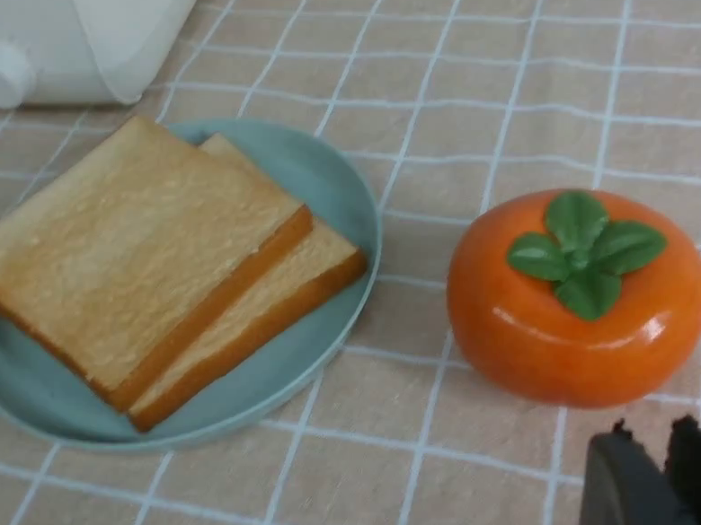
1. Depth check: which is nearer the camera, the spot at pixel (202, 137) or the spot at pixel (270, 310)?
spot at pixel (270, 310)
2. Does the camera see the spot at pixel (176, 92) from a shorter distance than the spot at pixel (56, 363)? Answer yes or no.
no
3. what is distance of the spot at pixel (129, 231) to the camera
Use m.
0.354
4. What's the distance to the spot at pixel (297, 293) from the camera position? Use m.
0.340
5. What's the depth of the spot at pixel (389, 452) in this frame? Use m.
0.303
